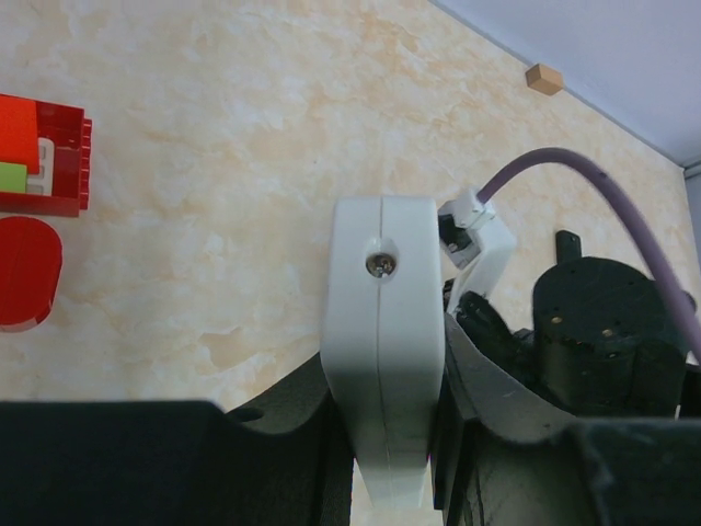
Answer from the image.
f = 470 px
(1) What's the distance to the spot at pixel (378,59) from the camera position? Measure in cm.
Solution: 51.3 cm
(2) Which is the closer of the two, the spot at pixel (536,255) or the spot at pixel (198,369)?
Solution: the spot at pixel (198,369)
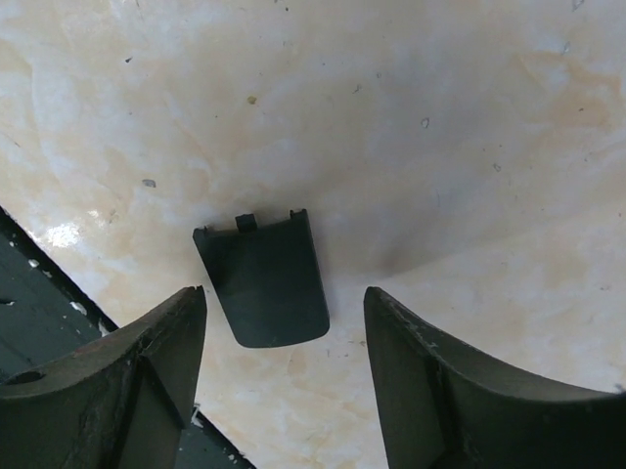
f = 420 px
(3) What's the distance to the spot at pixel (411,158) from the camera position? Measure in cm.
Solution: 13.1 cm
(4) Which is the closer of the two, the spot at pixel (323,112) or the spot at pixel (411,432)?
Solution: the spot at pixel (411,432)
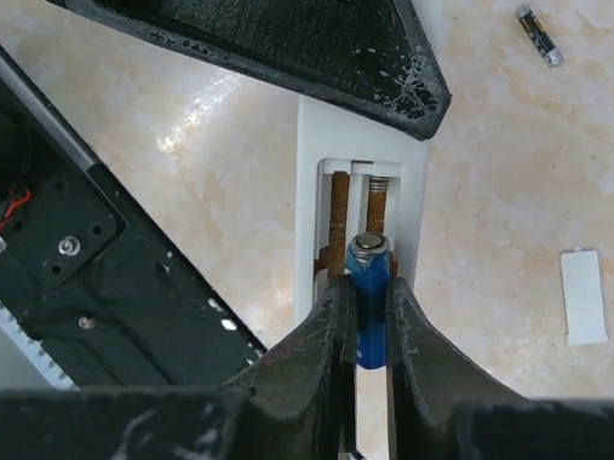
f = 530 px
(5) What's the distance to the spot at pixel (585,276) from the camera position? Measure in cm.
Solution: 32.0 cm
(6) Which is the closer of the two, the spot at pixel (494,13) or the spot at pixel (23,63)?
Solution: the spot at pixel (494,13)
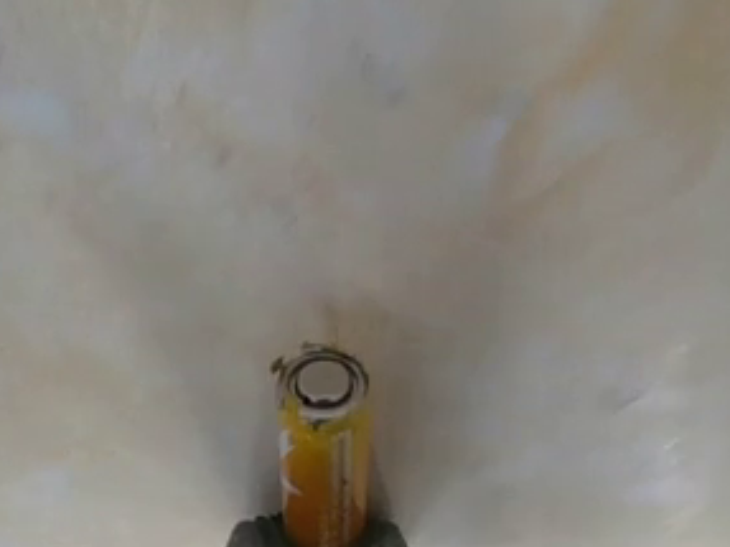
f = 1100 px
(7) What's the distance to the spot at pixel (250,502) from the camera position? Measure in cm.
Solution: 14.7 cm
